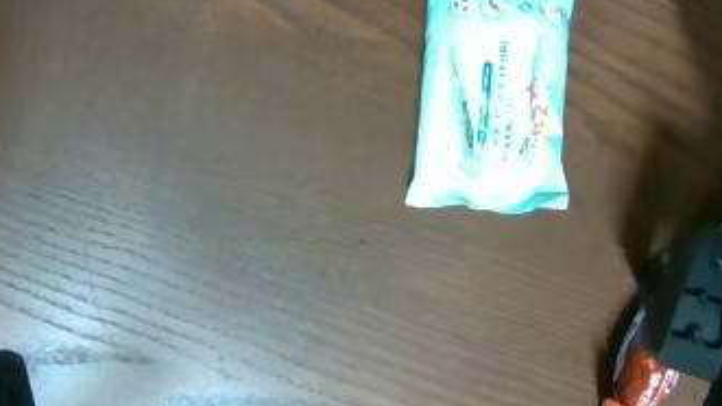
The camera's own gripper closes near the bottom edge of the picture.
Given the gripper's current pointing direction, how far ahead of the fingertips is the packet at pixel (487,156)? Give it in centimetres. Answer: 24.9cm
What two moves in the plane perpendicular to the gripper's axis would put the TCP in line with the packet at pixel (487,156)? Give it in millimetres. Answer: right 63mm, down 92mm
